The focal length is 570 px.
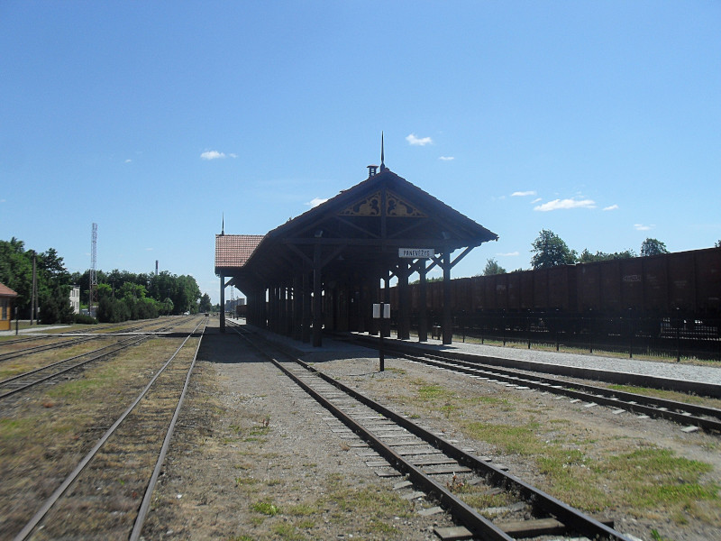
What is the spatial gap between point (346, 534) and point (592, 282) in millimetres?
19923

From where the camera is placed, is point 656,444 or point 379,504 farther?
point 656,444

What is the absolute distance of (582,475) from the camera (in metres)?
5.57

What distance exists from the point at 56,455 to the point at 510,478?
5.08m

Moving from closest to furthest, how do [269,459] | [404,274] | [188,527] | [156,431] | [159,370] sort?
[188,527] < [269,459] < [156,431] < [159,370] < [404,274]

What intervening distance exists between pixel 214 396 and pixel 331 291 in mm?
29299

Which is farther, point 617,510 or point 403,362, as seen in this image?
point 403,362

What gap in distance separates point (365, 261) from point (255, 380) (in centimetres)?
1520

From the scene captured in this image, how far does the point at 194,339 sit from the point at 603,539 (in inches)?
1209

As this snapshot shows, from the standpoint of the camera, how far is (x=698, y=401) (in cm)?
939

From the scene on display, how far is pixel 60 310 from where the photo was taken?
197 ft

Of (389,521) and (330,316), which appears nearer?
(389,521)

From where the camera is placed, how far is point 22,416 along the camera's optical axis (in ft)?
30.0

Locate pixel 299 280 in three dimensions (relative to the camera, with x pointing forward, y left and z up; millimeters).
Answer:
(26531, 2823, -481)

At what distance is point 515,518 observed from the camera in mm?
4504

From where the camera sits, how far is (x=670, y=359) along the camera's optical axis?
15.6m

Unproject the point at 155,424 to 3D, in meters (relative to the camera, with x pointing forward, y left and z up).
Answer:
(8.38, 3.00, -2.25)

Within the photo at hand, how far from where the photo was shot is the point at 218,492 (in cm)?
525

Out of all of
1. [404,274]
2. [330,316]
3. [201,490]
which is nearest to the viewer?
[201,490]

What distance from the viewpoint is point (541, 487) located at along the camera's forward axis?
17.1ft

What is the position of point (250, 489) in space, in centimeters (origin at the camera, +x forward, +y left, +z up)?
(536, 103, -205)

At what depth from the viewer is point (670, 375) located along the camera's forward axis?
11766 mm

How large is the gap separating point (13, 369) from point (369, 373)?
1039cm
